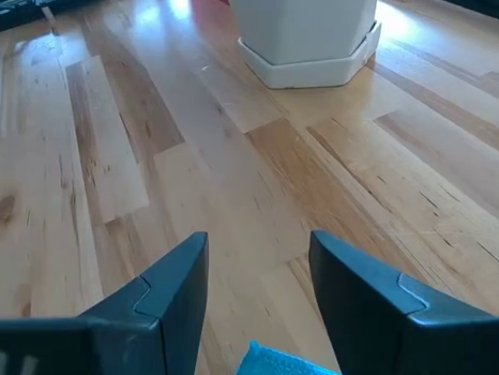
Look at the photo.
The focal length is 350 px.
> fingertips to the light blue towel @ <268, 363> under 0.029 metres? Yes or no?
no
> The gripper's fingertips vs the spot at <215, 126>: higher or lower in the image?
lower
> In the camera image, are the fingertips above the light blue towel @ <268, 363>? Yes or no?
yes
